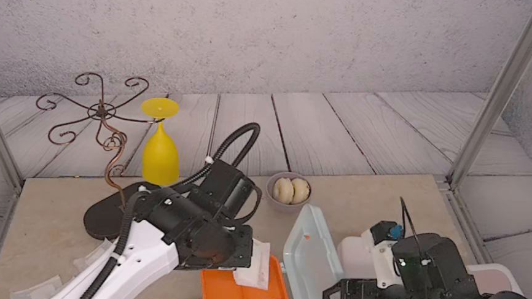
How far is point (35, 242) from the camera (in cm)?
111.1
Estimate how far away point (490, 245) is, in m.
1.129
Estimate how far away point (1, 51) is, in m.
0.993
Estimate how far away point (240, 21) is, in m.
0.952
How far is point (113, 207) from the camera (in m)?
1.154
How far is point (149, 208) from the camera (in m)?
0.542
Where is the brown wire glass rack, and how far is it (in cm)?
(109, 212), 115.0 cm
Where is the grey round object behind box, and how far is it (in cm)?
(287, 191), 112.6 cm
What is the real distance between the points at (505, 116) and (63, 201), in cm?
108.3
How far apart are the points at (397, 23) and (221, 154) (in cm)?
58.8
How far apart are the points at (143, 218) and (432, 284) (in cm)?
33.8
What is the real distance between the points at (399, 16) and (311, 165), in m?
0.423
